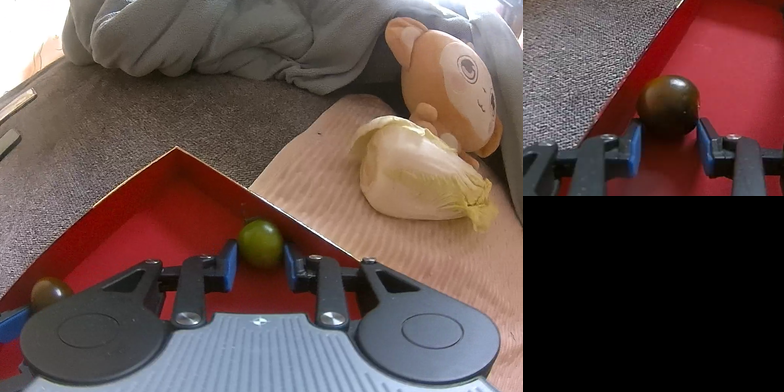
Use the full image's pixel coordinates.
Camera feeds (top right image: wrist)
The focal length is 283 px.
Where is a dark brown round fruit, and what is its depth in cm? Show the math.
Location: (668, 107)
Opposite edges: (636, 105), (698, 108)
Size in the image = sqrt((698 - 636)^2 + (108 - 105)^2) = 62 px
Actual size ≈ 3.4 cm
Distance = focal length * actual size / size in the image = 283 * 3.4 / 62 = 15.5 cm
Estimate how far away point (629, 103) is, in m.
0.165
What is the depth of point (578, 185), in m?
0.068
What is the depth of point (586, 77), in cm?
20.7
